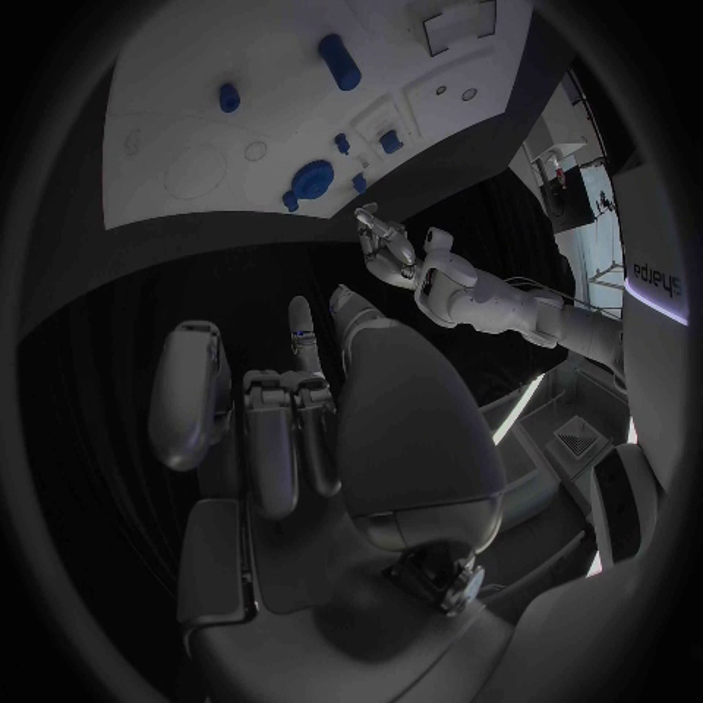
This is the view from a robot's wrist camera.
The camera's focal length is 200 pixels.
Given the spot at pixel (467, 170) and the spot at pixel (432, 161), return the one closer to the camera. The spot at pixel (432, 161)
Given the spot at pixel (478, 340) and the spot at pixel (251, 196), return the one closer to the camera. The spot at pixel (251, 196)
How far does the spot at pixel (473, 377) lie from the point of view of this shot? [inches] 41.1 inches
How far from the camera would you say the spot at pixel (491, 223) is? [inches] 36.0 inches
Tell me the distance between the camera and the spot at pixel (466, 217). [inches] 36.3 inches
How far is the spot at pixel (467, 170) located from the spot at pixel (473, 377)? [inches] 37.0 inches
Next, the distance between the spot at pixel (466, 217) and the spot at pixel (251, 196). [inches] 46.5 inches
